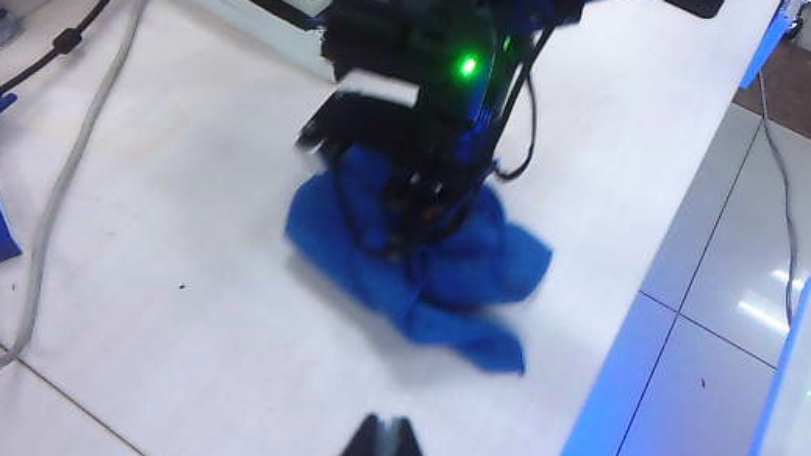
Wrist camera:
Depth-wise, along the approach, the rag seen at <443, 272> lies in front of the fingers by three hundred thirty-four millimetres.
